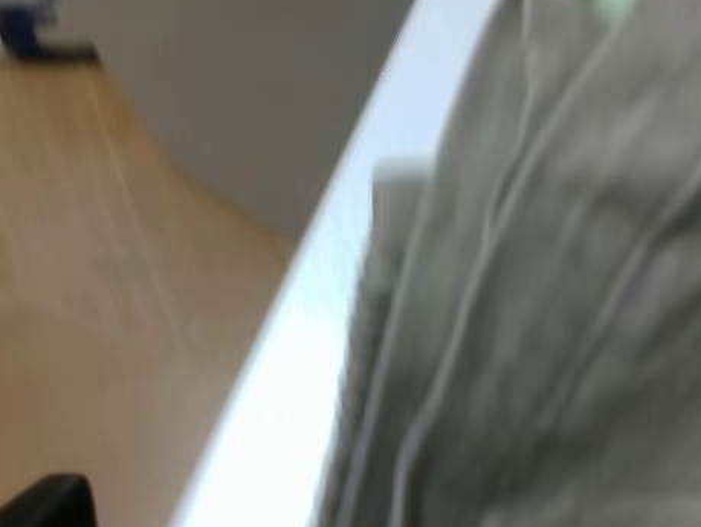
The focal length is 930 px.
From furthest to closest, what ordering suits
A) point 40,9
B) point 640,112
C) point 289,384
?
point 40,9
point 289,384
point 640,112

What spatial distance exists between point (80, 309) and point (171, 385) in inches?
4.90

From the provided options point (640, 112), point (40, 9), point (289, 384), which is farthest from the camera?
point (40, 9)

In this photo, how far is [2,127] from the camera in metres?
1.007

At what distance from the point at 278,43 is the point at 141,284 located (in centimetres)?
41.2

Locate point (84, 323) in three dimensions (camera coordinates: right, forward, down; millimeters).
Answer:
(-258, 919, 58)

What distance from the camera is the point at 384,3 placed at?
1.570 feet

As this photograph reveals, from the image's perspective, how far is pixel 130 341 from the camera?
90.8cm

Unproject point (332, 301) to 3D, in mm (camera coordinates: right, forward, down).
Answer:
(-4, 217, 9)

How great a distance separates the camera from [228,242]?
0.935 m

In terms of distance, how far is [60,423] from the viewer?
884 mm

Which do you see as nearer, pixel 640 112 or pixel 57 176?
pixel 640 112

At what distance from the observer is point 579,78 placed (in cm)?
14.0

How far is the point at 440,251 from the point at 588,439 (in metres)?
0.041

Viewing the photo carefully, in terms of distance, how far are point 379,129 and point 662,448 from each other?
0.108 m

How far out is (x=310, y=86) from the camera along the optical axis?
1.984 ft

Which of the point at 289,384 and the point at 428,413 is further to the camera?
the point at 289,384

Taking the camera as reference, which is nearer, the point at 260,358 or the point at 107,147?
the point at 260,358

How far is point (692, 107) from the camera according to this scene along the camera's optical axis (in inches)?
5.53

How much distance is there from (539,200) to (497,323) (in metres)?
0.020

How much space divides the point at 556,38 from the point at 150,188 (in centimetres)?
85.0

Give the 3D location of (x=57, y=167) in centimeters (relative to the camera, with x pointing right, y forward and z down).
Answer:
(-30.2, 98.4, -9.9)

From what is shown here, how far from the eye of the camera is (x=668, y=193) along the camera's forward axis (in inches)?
5.46
